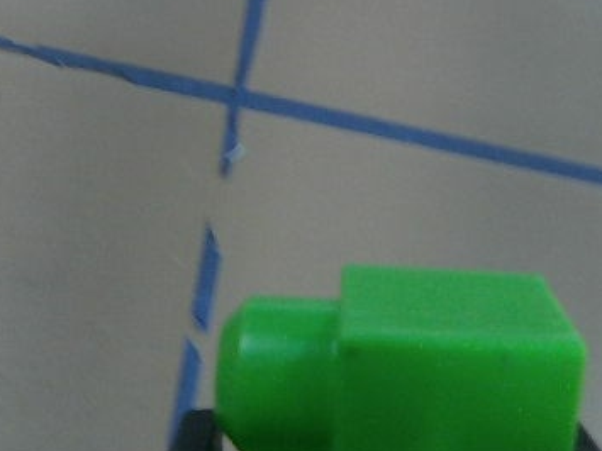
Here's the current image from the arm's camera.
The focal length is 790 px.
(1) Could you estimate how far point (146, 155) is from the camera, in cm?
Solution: 40.0 cm.
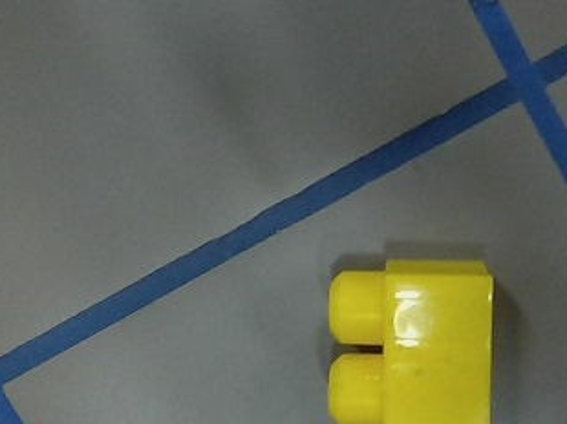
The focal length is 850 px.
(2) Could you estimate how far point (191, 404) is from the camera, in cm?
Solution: 33.7 cm.
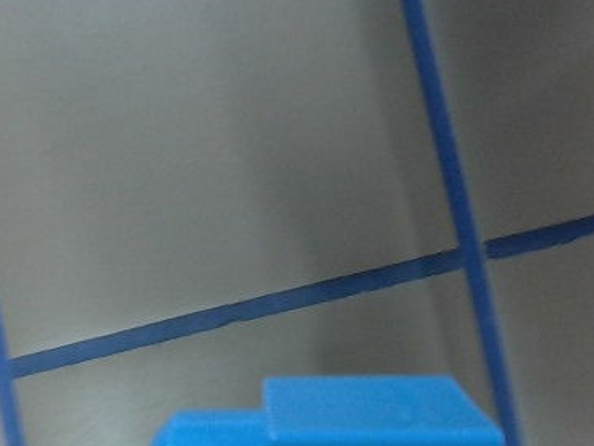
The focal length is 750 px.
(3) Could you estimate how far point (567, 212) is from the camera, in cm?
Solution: 37.9 cm.
